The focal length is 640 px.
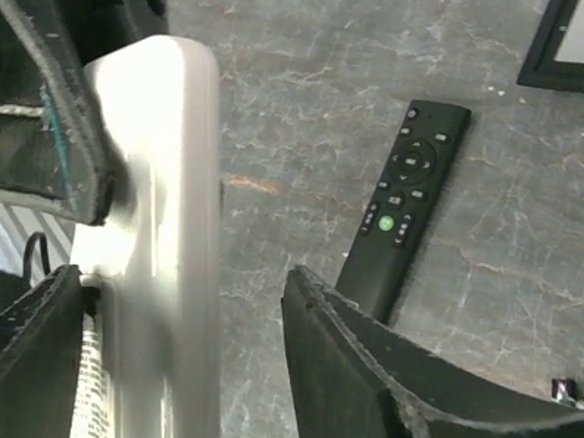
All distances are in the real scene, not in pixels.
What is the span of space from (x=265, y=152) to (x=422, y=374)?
40.8 cm

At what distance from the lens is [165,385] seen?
0.431ft

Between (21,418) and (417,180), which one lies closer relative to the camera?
(21,418)

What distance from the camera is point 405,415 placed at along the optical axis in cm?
6.9

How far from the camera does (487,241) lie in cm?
36.9

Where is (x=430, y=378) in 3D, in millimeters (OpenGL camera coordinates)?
(17, -21, -86)

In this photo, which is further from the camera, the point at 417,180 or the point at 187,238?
the point at 417,180

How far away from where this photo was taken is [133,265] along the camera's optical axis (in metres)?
0.136

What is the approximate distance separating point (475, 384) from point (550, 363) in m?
0.272

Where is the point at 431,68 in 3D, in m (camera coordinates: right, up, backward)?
(0.087, 0.096, -0.422)

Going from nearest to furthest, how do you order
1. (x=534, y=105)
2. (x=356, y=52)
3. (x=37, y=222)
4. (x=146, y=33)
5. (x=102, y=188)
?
(x=102, y=188)
(x=146, y=33)
(x=534, y=105)
(x=356, y=52)
(x=37, y=222)

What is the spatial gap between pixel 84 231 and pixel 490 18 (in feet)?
1.100

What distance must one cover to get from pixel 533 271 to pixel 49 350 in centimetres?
29.9

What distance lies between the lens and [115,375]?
139 mm

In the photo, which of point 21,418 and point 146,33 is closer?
point 21,418

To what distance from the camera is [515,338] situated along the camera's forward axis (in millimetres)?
346

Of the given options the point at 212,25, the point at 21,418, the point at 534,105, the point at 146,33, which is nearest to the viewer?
the point at 21,418

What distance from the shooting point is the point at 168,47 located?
0.136m

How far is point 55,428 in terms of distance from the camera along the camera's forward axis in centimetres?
10.3

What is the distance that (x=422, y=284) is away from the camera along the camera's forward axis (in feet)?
1.258

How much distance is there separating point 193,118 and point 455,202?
0.276m

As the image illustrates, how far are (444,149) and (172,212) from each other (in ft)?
0.917

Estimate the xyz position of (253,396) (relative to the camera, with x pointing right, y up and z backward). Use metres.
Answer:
(-0.027, -0.119, -0.430)
